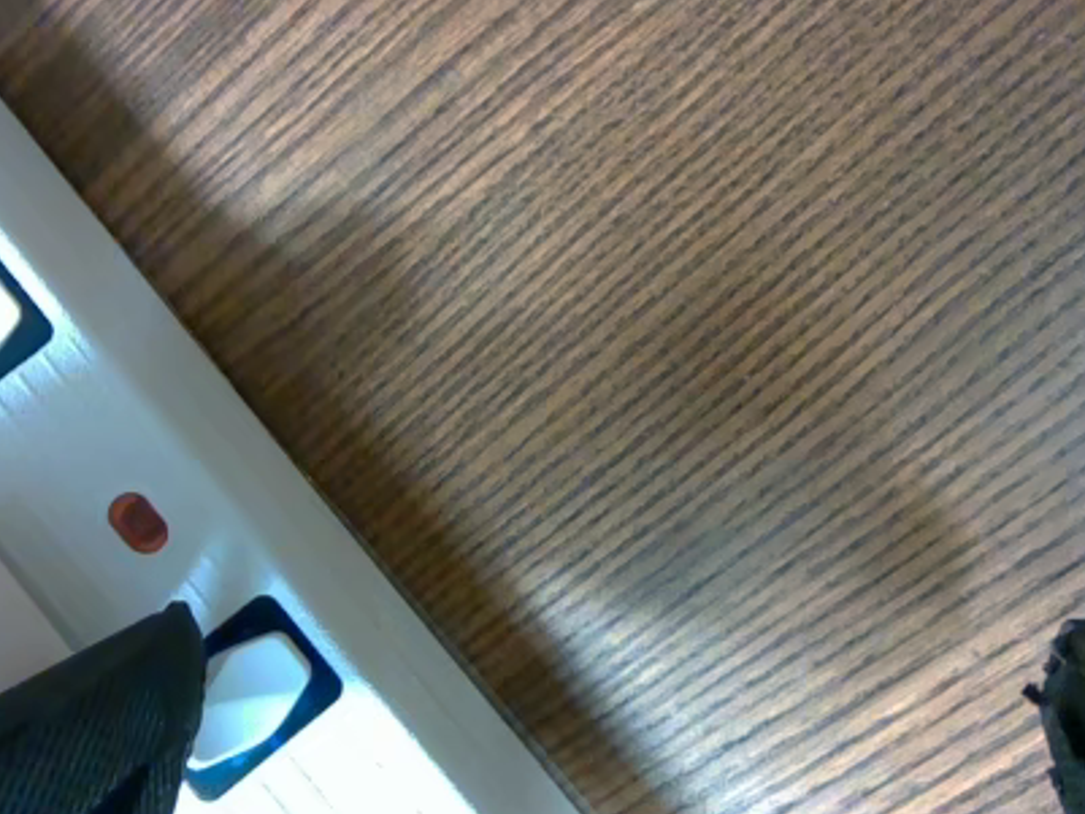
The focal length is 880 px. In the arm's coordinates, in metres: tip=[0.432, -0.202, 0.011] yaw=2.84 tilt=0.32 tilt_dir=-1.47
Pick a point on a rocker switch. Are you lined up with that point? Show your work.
Rocker switch: at (255, 682)
Where the gripper would land: (643, 585)
Offset right in the picture ≈ -0.043 m
Offset up in the picture ≈ -0.006 m
Picture right, in the arm's axes = (cos(yaw), sin(yaw)) = (cos(2.84), sin(2.84)) = (-0.955, 0.297)
Picture up, in the arm's axes = (-sin(yaw), cos(yaw)) = (-0.297, -0.955)
Move = offset right × picture right + offset up × picture up = -0.043 × (-0.955, 0.297) + (-0.006) × (-0.297, -0.955) = (0.043, -0.007) m
Target = tip + move = (0.432, -0.202) + (0.043, -0.007) = (0.475, -0.209) m
Length of the move = √(0.043² + (-0.007)²) = 0.044 m
Lined up (within 0.02 m)? 0.044 ≥ 0.02, so no
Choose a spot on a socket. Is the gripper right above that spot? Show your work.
Socket: at (39, 439)
Where the gripper would land: (643, 585)
Offset right in the picture ≈ -0.068 m
Offset up in the picture ≈ 0.022 m
Picture right, in the arm's axes = (cos(yaw), sin(yaw)) = (cos(2.84), sin(2.84)) = (-0.955, 0.297)
Picture up, in the arm's axes = (-sin(yaw), cos(yaw)) = (-0.297, -0.955)
Move = offset right × picture right + offset up × picture up = -0.068 × (-0.955, 0.297) + 0.022 × (-0.297, -0.955) = (0.058, -0.041) m
Target = tip + move = (0.432, -0.202) + (0.058, -0.041) = (0.490, -0.243) m
Length of the move = √(0.058² + (-0.041)²) = 0.071 m
Lined up (within 0.02 m)? 0.071 ≥ 0.02, so no
